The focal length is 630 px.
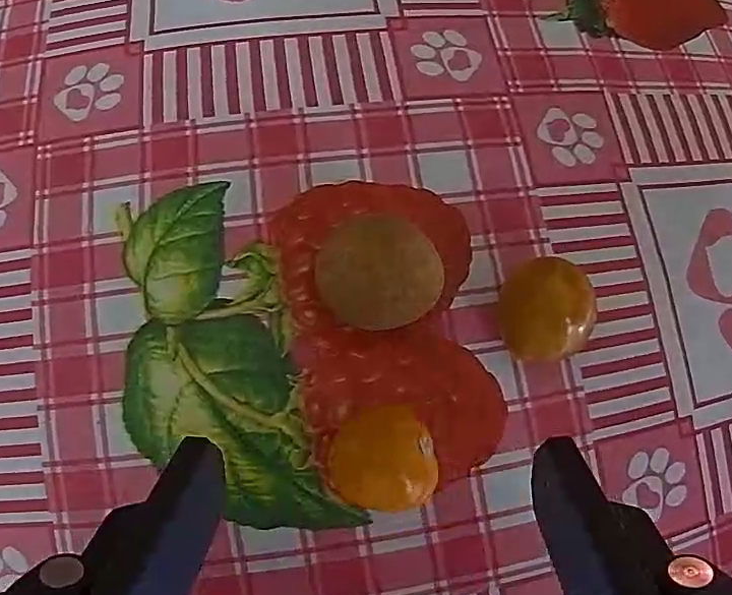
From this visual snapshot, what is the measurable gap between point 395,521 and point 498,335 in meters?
0.049

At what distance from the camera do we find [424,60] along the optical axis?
0.162m

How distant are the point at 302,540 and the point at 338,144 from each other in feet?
0.307

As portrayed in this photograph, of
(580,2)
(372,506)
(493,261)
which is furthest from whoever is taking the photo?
(580,2)

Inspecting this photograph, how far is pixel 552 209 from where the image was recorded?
15.4cm

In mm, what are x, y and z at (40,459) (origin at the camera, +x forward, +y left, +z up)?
(125, 73, -37)

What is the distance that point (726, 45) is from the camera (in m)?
0.180

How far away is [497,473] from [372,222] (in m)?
0.062

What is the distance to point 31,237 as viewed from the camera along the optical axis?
13.7 centimetres

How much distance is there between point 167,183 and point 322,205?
0.038 metres

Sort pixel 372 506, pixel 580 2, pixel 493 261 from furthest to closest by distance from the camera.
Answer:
pixel 580 2 > pixel 493 261 > pixel 372 506

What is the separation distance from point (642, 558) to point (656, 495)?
72 mm

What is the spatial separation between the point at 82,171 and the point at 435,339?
96 millimetres

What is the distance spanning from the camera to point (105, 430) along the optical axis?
0.128m

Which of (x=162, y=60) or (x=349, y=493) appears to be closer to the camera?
(x=349, y=493)

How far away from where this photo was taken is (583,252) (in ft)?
0.497

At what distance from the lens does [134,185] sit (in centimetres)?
14.4

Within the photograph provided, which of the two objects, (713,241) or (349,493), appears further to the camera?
(713,241)

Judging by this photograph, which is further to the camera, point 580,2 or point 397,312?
point 580,2

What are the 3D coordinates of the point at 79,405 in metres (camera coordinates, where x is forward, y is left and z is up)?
(0.129, 0.064, -0.024)

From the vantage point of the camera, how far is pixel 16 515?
0.395ft

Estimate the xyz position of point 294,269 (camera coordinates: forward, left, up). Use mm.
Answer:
(143, 16, 6)

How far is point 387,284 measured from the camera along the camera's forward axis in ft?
0.416
